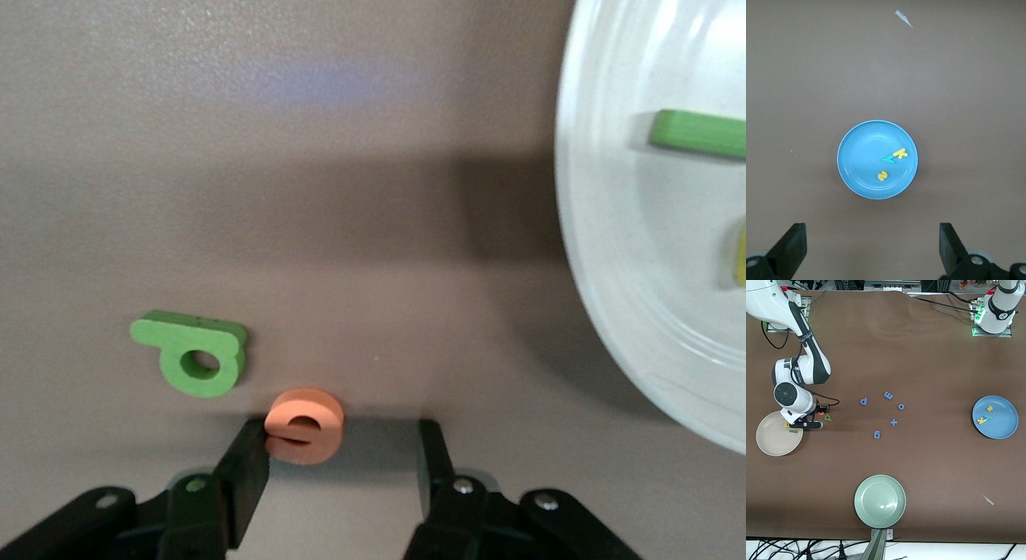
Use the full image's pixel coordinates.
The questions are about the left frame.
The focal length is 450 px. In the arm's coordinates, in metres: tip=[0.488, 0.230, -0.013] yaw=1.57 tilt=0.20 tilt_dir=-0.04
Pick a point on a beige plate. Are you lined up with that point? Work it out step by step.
Beige plate: at (628, 292)
Where the gripper would land: (346, 446)
Error right in the picture ≈ 0.082 m
Error up in the picture ≈ 0.066 m
Picture right, in the arm's axes = (cos(yaw), sin(yaw)) = (cos(1.57), sin(1.57)) = (0.001, 1.000)
Picture up, in the arm's axes = (-sin(yaw), cos(yaw)) = (-1.000, 0.001)
Move = error right * picture right + error up * picture up = 0.082 * (0.001, 1.000) + 0.066 * (-1.000, 0.001) = (-0.066, 0.082) m
Goal = tip + move = (0.488, 0.230) + (-0.066, 0.082) = (0.422, 0.312) m
Length of the move = sqrt((-0.066)^2 + 0.082^2) = 0.105 m
Lined up (within 0.02 m)? 0.105 >= 0.02, so no
